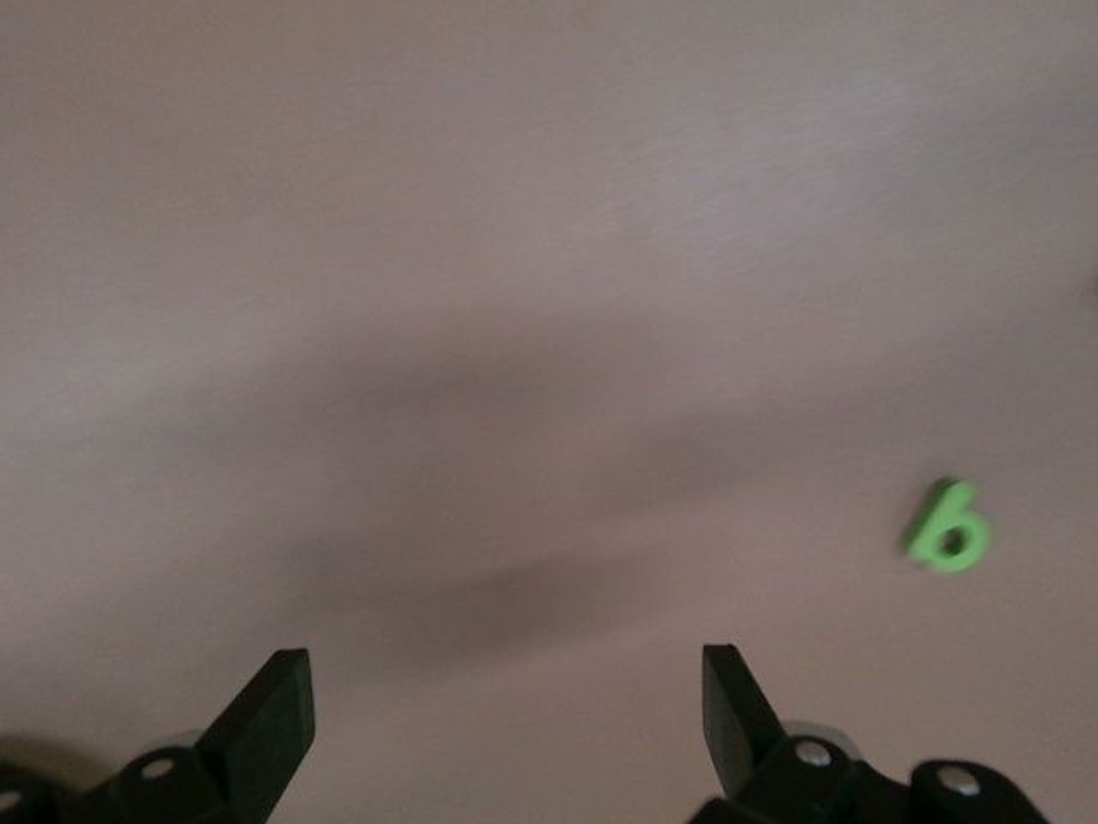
[INFO] the small green letter at x=947, y=536 grip opening: 2.7 cm
